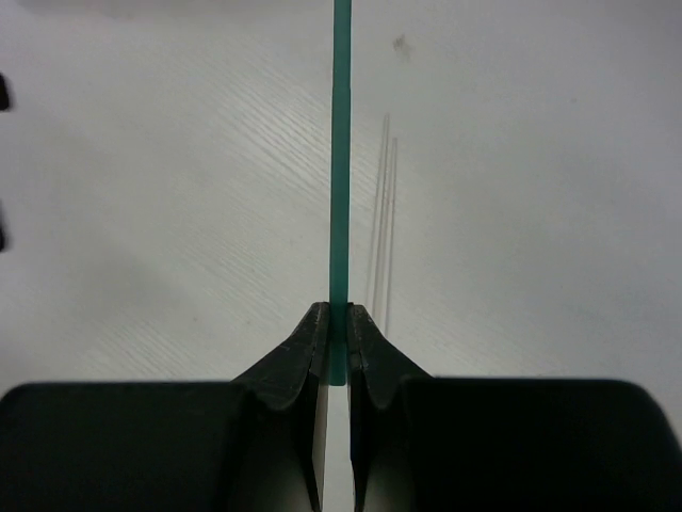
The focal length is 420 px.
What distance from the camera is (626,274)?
306 mm

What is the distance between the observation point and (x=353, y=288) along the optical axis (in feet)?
1.016

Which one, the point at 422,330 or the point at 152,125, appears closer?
the point at 422,330

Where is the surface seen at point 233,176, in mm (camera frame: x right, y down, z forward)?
(-79, -59, 321)

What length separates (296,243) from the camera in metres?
0.314

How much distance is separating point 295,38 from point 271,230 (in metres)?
0.156

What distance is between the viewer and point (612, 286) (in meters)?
0.306

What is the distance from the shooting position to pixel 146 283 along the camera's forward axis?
31.3 cm

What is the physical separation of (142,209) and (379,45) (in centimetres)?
22.5

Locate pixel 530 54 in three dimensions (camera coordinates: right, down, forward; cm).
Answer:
(15.2, -15.7, 32.7)

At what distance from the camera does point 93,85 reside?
1.088 ft

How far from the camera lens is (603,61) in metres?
0.326

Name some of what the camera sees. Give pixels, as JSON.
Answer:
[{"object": "thin teal stick", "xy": [341, 160]}]

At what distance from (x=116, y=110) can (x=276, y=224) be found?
158 mm

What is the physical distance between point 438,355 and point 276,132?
20.7 centimetres

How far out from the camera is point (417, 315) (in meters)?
0.306
